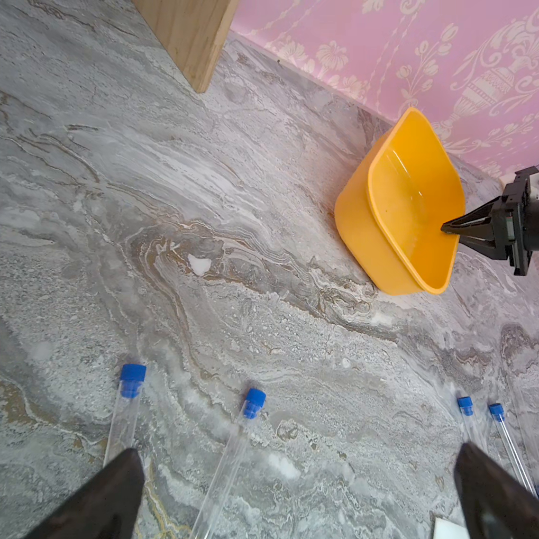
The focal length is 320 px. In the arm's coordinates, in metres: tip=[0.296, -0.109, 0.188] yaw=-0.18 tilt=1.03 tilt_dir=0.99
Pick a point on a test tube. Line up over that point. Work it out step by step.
Test tube: pixel (226, 470)
Going straight down, the gripper lands at: (169, 448)
Offset right in the picture: about 0.042 m
Offset up in the picture: about -0.015 m
Picture right, in the arm's axes = (cos(yaw), sin(yaw)) = (cos(-0.18), sin(-0.18)) = (0.984, -0.179)
Picture up, in the arm's axes = (-sin(yaw), cos(yaw)) = (0.179, 0.984)
Move = offset right * picture right + offset up * picture up = 0.042 * (0.984, -0.179) + (-0.015) * (0.179, 0.984) = (0.039, -0.022) m
Target = tip + move = (0.296, -0.109) + (0.039, -0.022) = (0.335, -0.131) m
Distance to move = sqrt(0.039^2 + (-0.022)^2) = 0.045 m
Lined up before the move (within 0.02 m)? 0.045 >= 0.02, so no
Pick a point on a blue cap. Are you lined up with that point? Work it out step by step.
Blue cap: pixel (132, 370)
Going straight down, the gripper lands at: (169, 448)
Offset right in the picture: about -0.036 m
Offset up in the picture: about 0.046 m
Picture right, in the arm's axes = (cos(yaw), sin(yaw)) = (cos(-0.18), sin(-0.18)) = (0.984, -0.179)
Picture up, in the arm's axes = (-sin(yaw), cos(yaw)) = (0.179, 0.984)
Move = offset right * picture right + offset up * picture up = -0.036 * (0.984, -0.179) + 0.046 * (0.179, 0.984) = (-0.027, 0.052) m
Target = tip + move = (0.296, -0.109) + (-0.027, 0.052) = (0.269, -0.057) m
Distance to move = sqrt((-0.027)^2 + 0.052^2) = 0.059 m
Lined up (within 0.02 m)? 0.059 >= 0.02, so no
